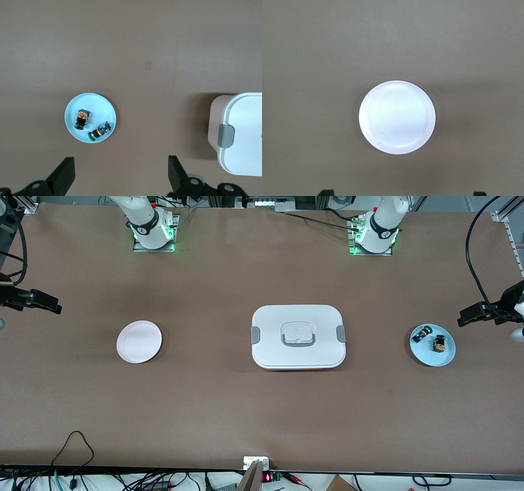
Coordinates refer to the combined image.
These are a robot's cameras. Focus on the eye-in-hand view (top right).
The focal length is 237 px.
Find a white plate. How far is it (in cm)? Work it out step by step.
Location: (397, 117)
Edges: (358, 117), (436, 117)
Size in pixels = 436 − 358 = 78 px
Physical size ≈ 18.6 cm
Distance from the camera = focal length × physical size ÷ size in pixels = 237 × 18.6 ÷ 78 = 56.5 cm
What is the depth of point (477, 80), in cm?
57.4
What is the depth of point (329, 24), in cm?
53.5
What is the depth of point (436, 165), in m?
0.62
